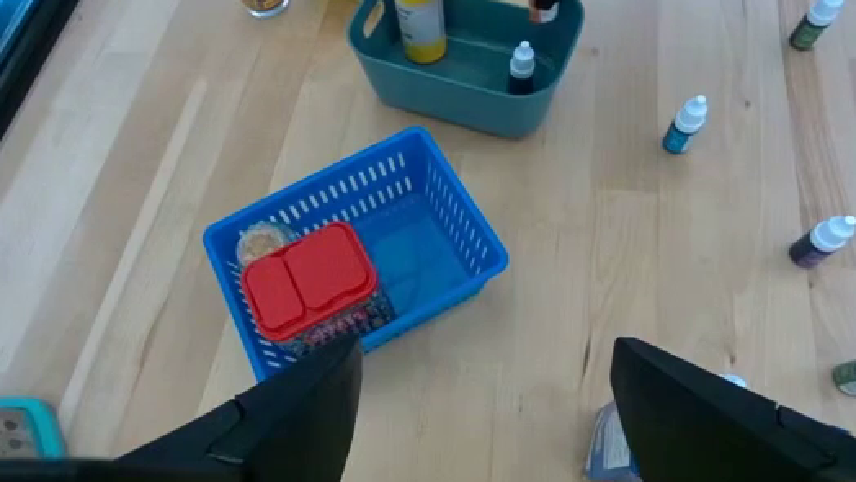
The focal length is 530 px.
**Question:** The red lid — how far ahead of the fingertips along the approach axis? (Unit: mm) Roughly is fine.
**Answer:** 156 mm

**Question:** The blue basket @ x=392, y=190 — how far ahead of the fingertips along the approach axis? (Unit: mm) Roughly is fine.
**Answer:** 265 mm

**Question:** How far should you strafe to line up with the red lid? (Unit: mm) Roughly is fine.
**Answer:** 74 mm left

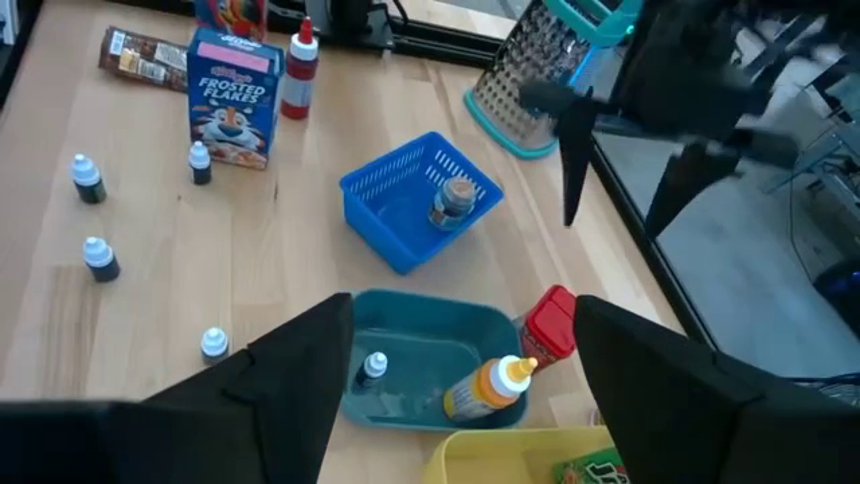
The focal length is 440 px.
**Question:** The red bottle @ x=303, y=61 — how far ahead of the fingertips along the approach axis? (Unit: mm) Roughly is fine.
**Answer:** 402 mm

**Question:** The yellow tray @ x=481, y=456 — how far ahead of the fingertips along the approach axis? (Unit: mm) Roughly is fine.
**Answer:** 186 mm

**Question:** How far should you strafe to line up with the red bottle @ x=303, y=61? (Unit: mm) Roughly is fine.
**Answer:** 144 mm left

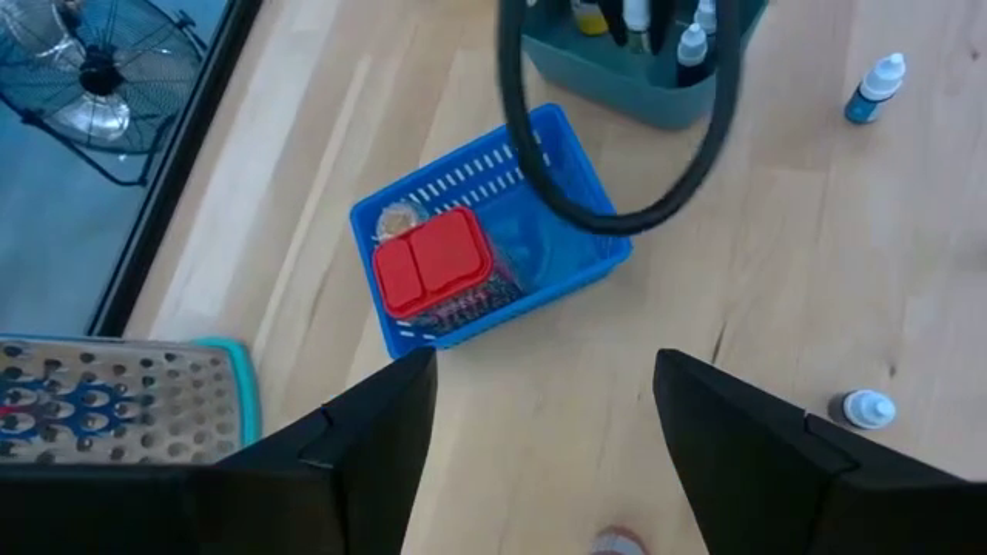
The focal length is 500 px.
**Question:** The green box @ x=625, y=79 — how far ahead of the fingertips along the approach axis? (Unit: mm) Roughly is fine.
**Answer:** 225 mm

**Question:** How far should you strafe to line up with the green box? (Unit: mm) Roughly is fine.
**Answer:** 65 mm right

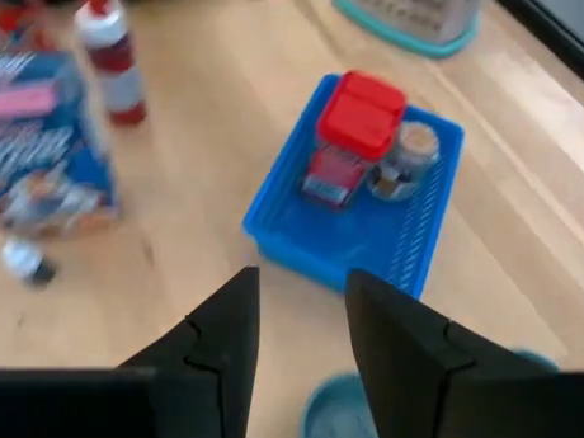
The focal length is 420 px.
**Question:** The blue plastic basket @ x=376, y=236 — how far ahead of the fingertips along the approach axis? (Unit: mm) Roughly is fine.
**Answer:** 196 mm

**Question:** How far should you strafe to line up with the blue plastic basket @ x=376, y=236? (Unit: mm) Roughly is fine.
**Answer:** 71 mm right

